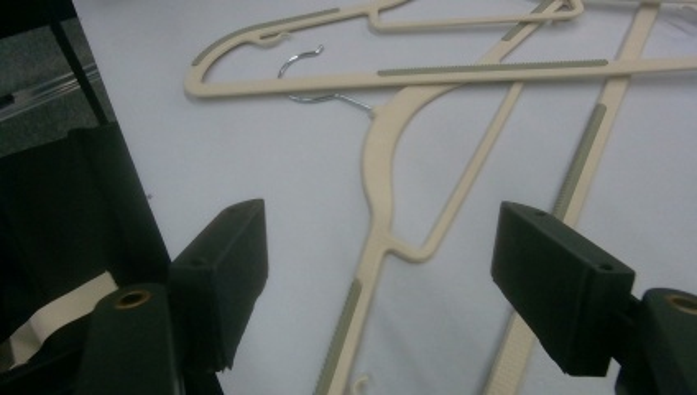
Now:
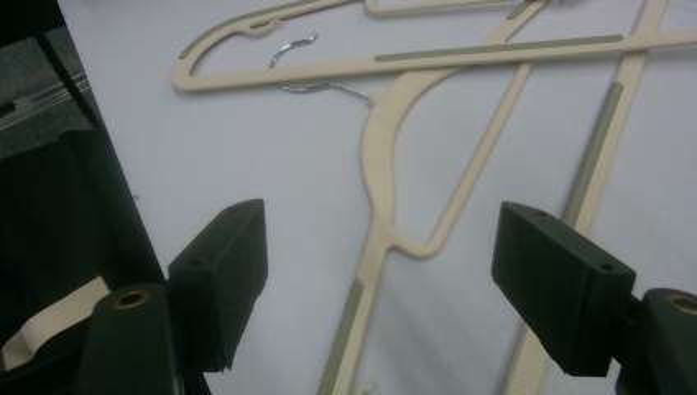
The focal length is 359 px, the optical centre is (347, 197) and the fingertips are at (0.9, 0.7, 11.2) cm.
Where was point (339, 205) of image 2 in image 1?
[340, 210]
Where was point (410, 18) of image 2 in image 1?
[411, 35]
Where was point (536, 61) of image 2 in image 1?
[528, 81]
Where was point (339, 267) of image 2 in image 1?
[338, 268]
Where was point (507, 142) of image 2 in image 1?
[498, 155]
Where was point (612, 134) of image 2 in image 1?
[594, 151]
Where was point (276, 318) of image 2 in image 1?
[279, 314]
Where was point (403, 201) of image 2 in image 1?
[401, 208]
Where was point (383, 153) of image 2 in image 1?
[383, 163]
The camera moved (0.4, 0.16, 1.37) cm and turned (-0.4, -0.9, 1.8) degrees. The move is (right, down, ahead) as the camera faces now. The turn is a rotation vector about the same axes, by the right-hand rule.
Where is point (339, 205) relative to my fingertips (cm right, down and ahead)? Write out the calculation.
Same point in image 1: (340, 210)
Lens distortion: small
With the camera's turn undone = (340, 210) rotated by (0.4, 0.9, -1.8) degrees = (346, 208)
Disparity in x = 346 - 339 = 7 px, too small to triangulate
Depth ≈ 19.1 cm
Right of the camera = (x - centre x) · depth / focal length = (339 - 347) · 19.1 / 359 = -0.4 cm
Down from the camera = (y - centre y) · depth / focal length = (205 - 197) · 19.1 / 359 = 0.4 cm
From the fingertips = (right, down, depth) - fingertips = (-0.4, 0.4, 19.1) - (0.9, 0.7, 11.2) = (-1.3, -0.3, 7.9) cm
Would closing now pinch that exact spot? no
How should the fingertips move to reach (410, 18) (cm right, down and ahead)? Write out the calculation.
Same point in image 1: (411, 35)
Lens distortion: small
With the camera's turn undone = (411, 35) rotated by (0.4, 0.9, -1.8) degrees = (412, 29)
Disparity in y = 29 - 18 = 11 px
Pixels from centre = 29 - 197 = -168 px
Depth = (focal length · move down - pixels from centre · move ahead) / disparity = (359 · 0.16 - (-168) · 1.37) / 11 = (57.44 - (-230.16)) / 11 = 287.6 / 11 = 26.1 cm
Right of the camera = (x - centre x) · depth / focal length = (410 - 347) · 26.1 / 359 = 4.6 cm
Down from the camera = (y - centre y) · depth / focal length = (18 - 197) · 26.1 / 359 = -13.0 cm
From the fingertips = (right, down, depth) - fingertips = (4.6, -13.0, 26.1) - (0.9, 0.7, 11.2) = (3.7, -13.7, 14.9) cm
Would closing now pinch that exact spot? no
